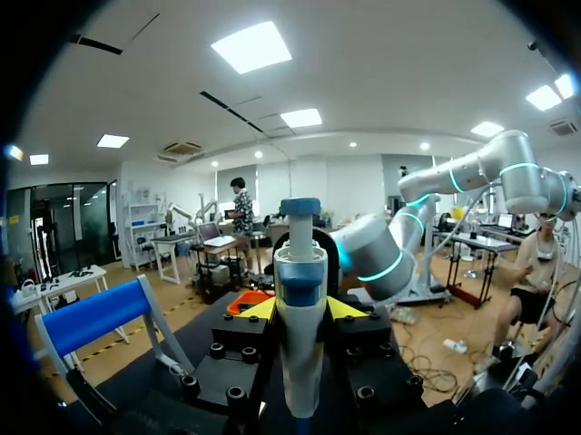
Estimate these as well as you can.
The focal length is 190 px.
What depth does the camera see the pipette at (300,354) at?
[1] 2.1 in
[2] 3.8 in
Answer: [2]
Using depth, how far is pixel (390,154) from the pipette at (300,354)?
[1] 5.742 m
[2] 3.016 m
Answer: [1]
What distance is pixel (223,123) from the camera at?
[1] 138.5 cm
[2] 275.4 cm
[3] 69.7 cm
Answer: [2]
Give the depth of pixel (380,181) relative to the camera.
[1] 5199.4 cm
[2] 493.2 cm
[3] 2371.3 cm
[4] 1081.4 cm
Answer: [2]
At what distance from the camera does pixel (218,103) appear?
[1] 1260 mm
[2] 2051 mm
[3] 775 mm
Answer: [2]
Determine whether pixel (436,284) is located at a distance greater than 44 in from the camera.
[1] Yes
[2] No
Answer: [1]
